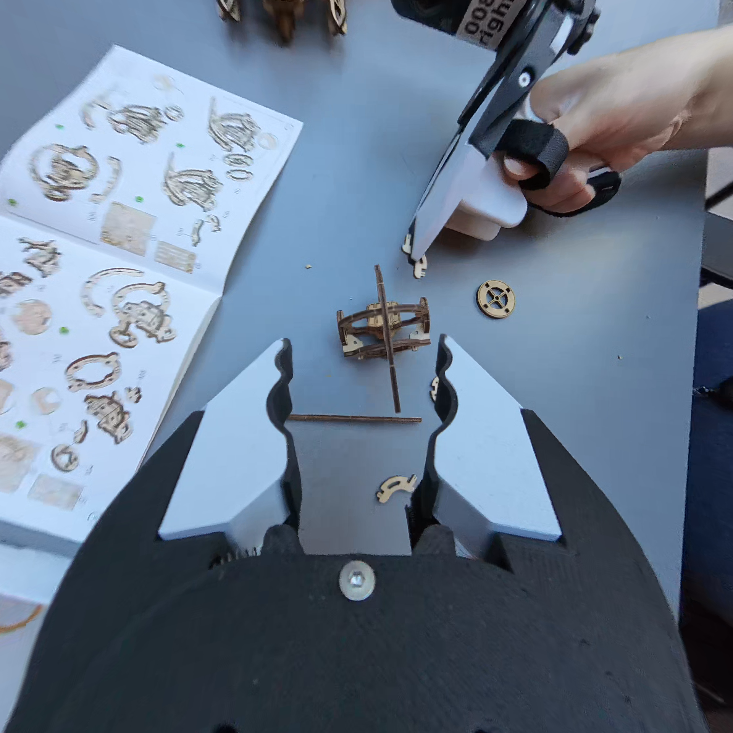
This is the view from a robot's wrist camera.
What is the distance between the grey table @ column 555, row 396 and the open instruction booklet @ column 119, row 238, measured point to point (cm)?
30.7
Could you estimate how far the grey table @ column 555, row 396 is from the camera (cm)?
22.1
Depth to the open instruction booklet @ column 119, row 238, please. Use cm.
19.0
